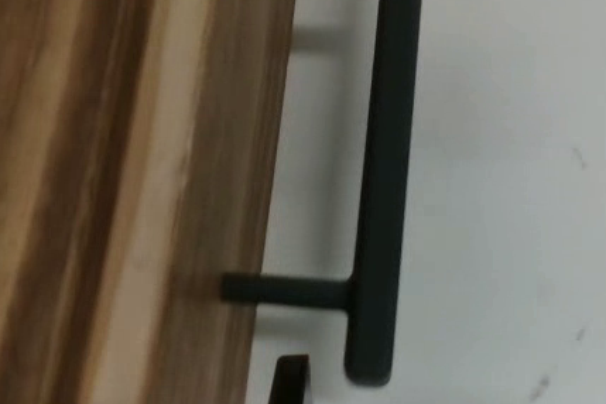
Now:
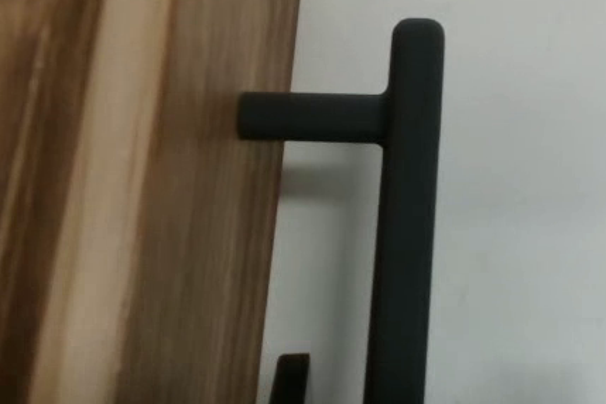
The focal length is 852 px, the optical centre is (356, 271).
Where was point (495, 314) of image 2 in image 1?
[461, 139]
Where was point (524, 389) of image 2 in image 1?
[482, 192]
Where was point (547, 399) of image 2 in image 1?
[499, 199]
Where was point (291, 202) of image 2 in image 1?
[302, 55]
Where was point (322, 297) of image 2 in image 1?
[326, 126]
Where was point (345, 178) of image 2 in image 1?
[345, 38]
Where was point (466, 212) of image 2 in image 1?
[441, 65]
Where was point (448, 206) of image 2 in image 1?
[427, 61]
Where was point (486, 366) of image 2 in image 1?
[454, 176]
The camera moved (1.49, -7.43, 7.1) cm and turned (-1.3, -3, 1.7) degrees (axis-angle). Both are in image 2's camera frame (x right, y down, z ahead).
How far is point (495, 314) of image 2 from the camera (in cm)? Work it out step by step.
Same point in image 1: (461, 139)
Lens distortion: small
With the camera's turn undone = (461, 139) rotated by (1.3, 3, -1.7) degrees = (503, 114)
Shift in y = 114 − 314 = -200 px
Pixels from centre = 114 − 271 = -157 px
Depth = (focal length × move down − pixels from centre × move ahead) / shift = (852 × (-7.43) − (-157) × 7.1) / (-200) = (-6330.36 − (-1114.7)) / (-200) = -5215.66 / (-200) = 26.1 cm
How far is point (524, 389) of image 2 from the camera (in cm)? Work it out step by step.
Same point in image 1: (482, 192)
Lens distortion: small
With the camera's turn undone = (482, 192) rotated by (1.3, 3, -1.7) degrees = (526, 167)
Shift in y = 167 − 389 = -222 px
Pixels from centre = 167 − 271 = -104 px
Depth = (focal length × move down − pixels from centre × move ahead) / shift = (852 × (-7.43) − (-104) × 7.1) / (-222) = (-6330.36 − (-738.4)) / (-222) = -5591.96 / (-222) = 25.2 cm
